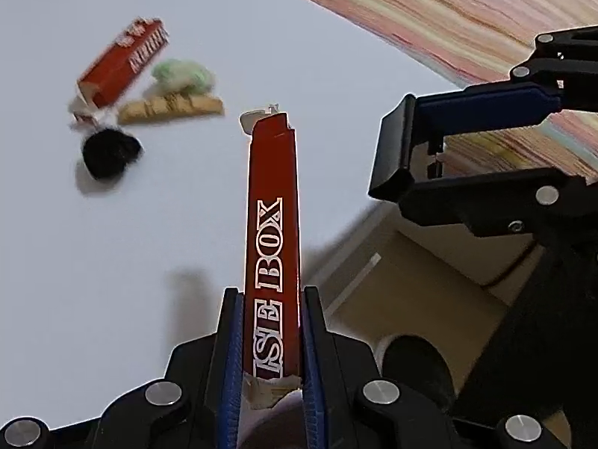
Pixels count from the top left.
Prompt: Would the black fuzzy ball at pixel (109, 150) be too wide for fingers opened to 11 mm? Reply YES or NO.
Response: YES

Prompt: With respect to the dark shoe at pixel (407, 359), what is the relative position of the black fuzzy ball at pixel (109, 150) along the camera's left/right, up/down and forward/back axes?
Response: 280 mm to the left; 265 mm up; 414 mm back

Prompt: would the long red carton at pixel (271, 252) travel farther from the camera or closer to it on its way to the dark shoe?
Response: Farther

Prompt: To put the dark shoe where the long red carton at pixel (271, 252) is, should it go right or left in the photo?
Response: Left

Prompt: In the robot's view, is the long red carton at pixel (271, 252) wider than 30 mm? Reply YES or NO.
Response: NO

Prompt: Is the dark shoe down or up from the long red carton at pixel (271, 252), going by the image?
Response: Down

